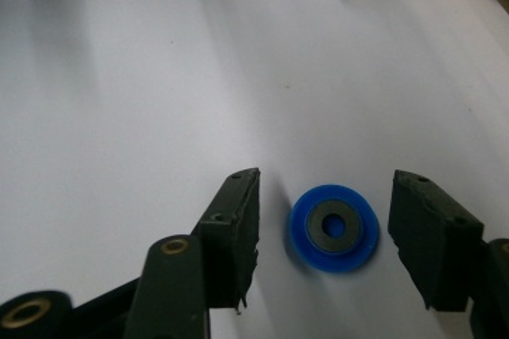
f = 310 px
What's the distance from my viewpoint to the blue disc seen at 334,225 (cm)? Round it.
about 10 cm
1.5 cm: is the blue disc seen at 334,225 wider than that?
yes
